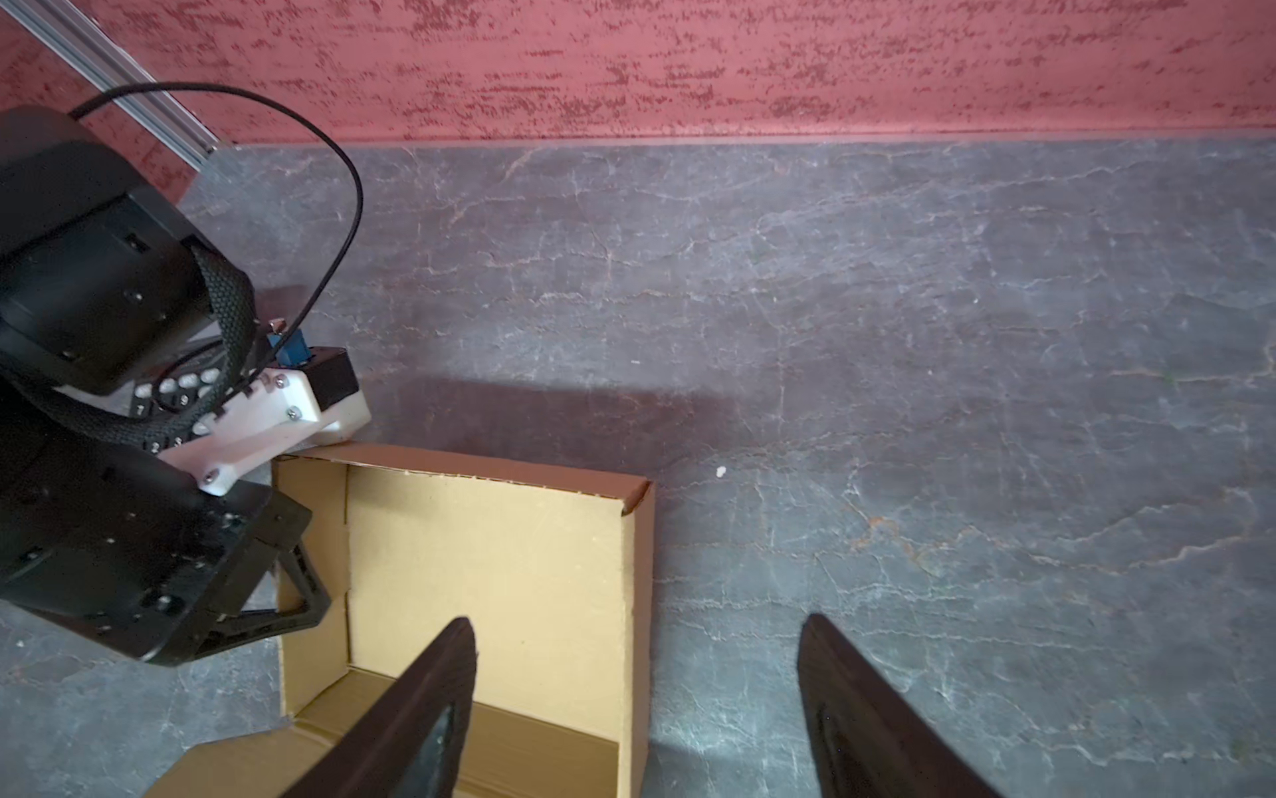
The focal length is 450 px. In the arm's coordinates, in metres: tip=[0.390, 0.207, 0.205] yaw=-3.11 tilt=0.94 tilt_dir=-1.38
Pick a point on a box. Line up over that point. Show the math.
Box: at (440, 536)
Spot straight below the gripper: (697, 629)
Error right in the picture ≈ -0.142 m
Error up in the picture ≈ 0.046 m
Picture right, in the arm's axes = (cos(yaw), sin(yaw)) = (cos(-3.11), sin(-3.11)) = (-1.000, -0.032)
Picture up, in the arm's axes = (-sin(yaw), cos(yaw)) = (0.032, -1.000)
Move = error right × picture right + error up × picture up = -0.142 × (-1.000, -0.032) + 0.046 × (0.032, -1.000) = (0.143, -0.041) m
Goal = tip + move = (0.390, 0.207) + (0.143, -0.041) = (0.533, 0.166) m
Distance to move = √(0.143² + (-0.041)²) = 0.149 m
Lined up already (within 0.02 m)? 0.149 ≥ 0.02, so no
